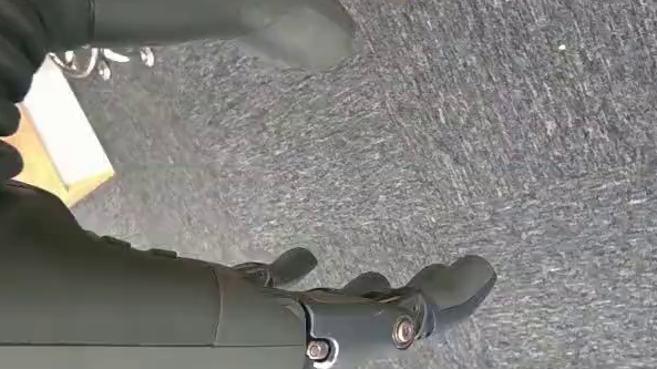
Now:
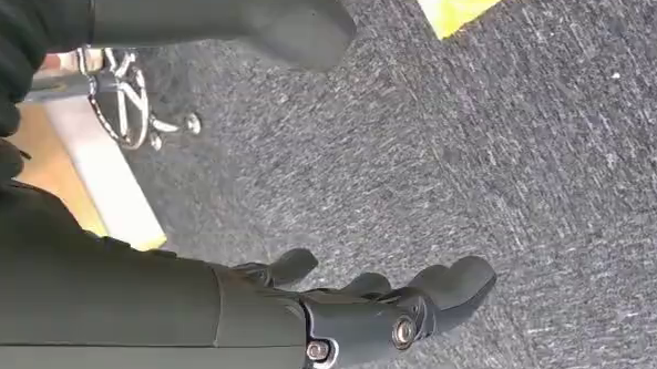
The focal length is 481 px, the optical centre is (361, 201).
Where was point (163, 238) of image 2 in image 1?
[111, 172]
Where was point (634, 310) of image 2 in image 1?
[556, 266]
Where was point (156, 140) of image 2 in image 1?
[105, 69]
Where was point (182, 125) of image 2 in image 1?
[134, 57]
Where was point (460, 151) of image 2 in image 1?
[412, 106]
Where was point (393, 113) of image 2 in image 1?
[350, 63]
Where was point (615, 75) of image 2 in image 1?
[561, 47]
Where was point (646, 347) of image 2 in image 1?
[563, 298]
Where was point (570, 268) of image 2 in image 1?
[504, 225]
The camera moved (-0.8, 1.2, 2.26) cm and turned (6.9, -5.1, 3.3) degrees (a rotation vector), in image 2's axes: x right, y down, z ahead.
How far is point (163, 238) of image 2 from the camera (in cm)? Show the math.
Match in image 1: (111, 172)
Lens distortion: small
Corrected for the turn = (111, 172) rotated by (-6.9, 5.1, -3.3) degrees = (163, 243)
Disparity in y = 243 - 238 = 5 px, too small to triangulate
Depth ≈ 130.0 cm
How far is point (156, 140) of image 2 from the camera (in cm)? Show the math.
Match in image 1: (105, 69)
Lens distortion: small
Corrected for the turn = (105, 69) rotated by (-6.9, 5.1, -3.3) degrees = (158, 146)
Disparity in y = 146 - 140 = 6 px, too small to triangulate
Depth ≈ 113.6 cm
